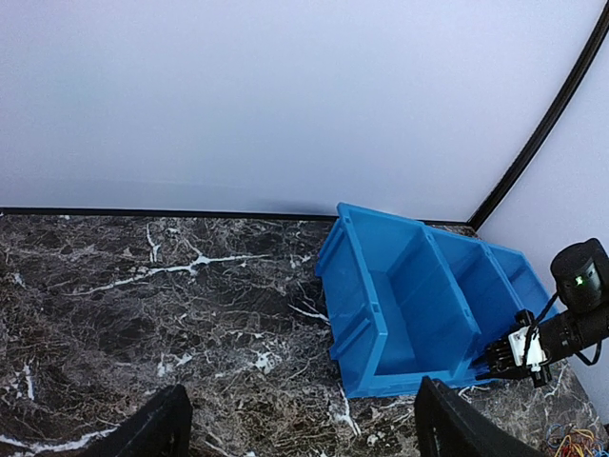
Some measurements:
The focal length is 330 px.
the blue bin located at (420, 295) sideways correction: 0.176 m right.
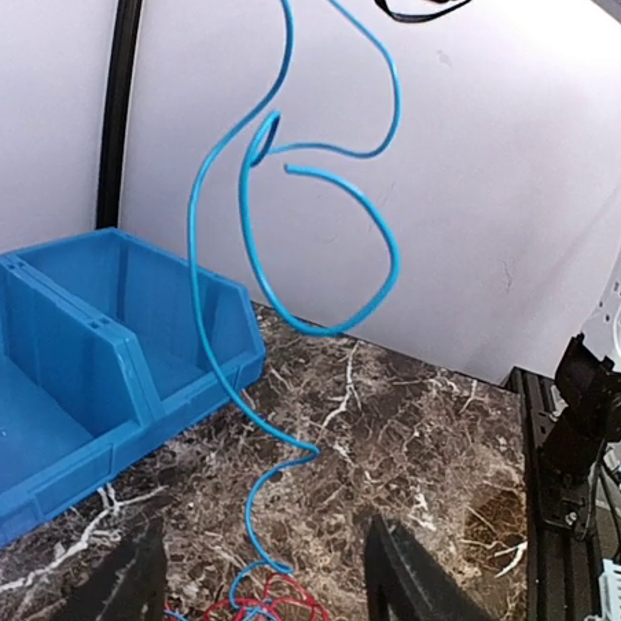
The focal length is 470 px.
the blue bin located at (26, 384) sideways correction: 0.230 m left.
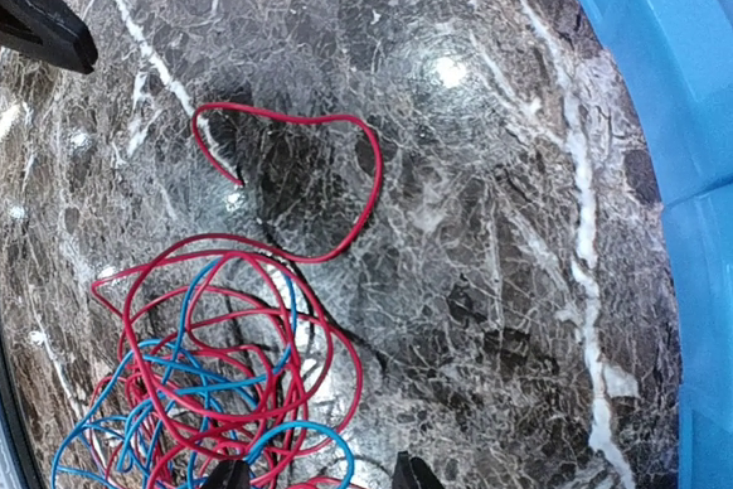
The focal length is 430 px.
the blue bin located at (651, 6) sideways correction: 0.055 m right.
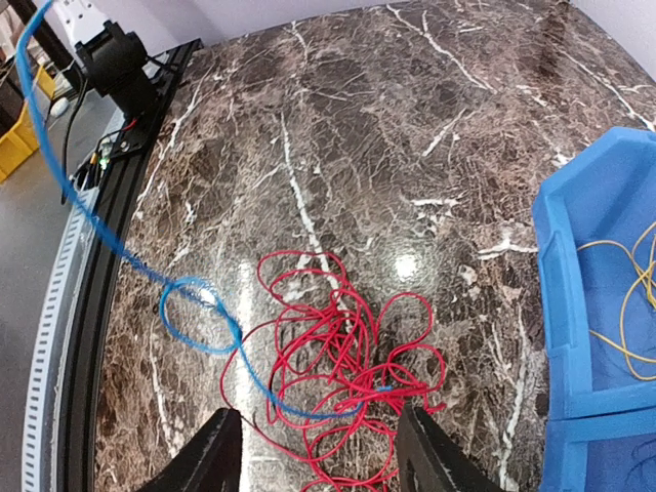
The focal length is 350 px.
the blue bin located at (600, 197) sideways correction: 0.190 m right.
